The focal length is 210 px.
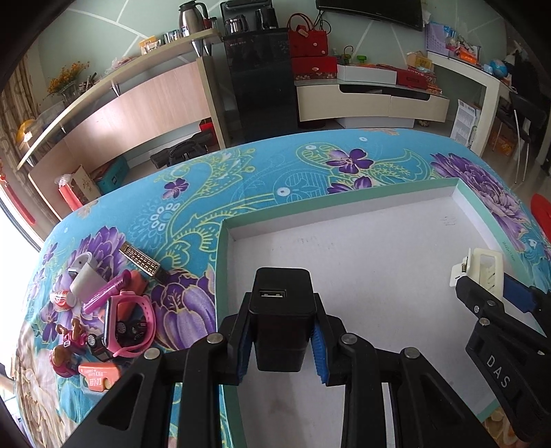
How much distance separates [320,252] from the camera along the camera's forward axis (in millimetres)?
188

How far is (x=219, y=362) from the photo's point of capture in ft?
0.222

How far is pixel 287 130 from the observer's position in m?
1.118

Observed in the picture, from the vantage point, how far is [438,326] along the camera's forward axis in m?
0.127

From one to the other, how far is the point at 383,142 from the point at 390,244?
8.03 inches

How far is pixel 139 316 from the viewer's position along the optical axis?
6.70 inches

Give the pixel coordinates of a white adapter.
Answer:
(86,279)

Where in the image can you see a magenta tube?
(105, 296)

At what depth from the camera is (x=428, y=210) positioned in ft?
0.657

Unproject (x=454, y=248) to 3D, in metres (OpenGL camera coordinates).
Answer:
(0.183, -0.006, -0.166)

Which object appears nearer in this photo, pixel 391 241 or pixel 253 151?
pixel 391 241

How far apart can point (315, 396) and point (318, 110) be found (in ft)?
4.318

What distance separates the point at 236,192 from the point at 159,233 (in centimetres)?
10.8

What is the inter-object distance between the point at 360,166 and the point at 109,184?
1.581 m

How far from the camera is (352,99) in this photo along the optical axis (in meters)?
1.016

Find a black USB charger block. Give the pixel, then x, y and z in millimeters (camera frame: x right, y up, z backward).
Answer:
(281, 310), at (1, -30, -90)

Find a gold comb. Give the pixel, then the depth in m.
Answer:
(139,260), 0.188 m

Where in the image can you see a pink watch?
(129, 321)

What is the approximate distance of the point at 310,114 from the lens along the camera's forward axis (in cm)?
108.2

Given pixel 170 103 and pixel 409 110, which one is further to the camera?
pixel 409 110

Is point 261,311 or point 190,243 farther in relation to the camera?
point 190,243

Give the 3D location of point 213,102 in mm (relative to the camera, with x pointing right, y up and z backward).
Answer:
(-267, 564, -686)

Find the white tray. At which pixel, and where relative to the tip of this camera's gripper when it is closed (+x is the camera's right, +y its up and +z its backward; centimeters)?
(344,221), offset (6.6, 5.7, -7.5)
